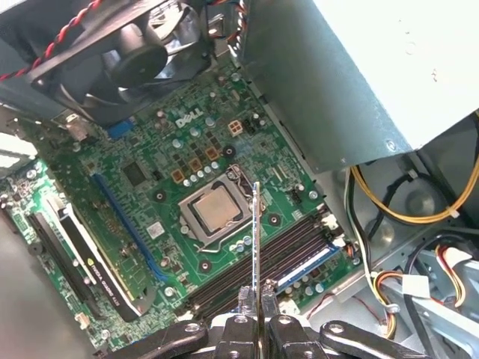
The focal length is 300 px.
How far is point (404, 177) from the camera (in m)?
0.29
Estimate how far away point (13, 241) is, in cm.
25.3
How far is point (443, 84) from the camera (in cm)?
13.8
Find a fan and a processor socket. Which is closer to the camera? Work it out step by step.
Fan: at (125, 63), depth ≈ 16.1 cm
Processor socket: at (215, 212), depth ≈ 26.5 cm
Depths: 16.1 < 26.5
Closer to the camera: fan
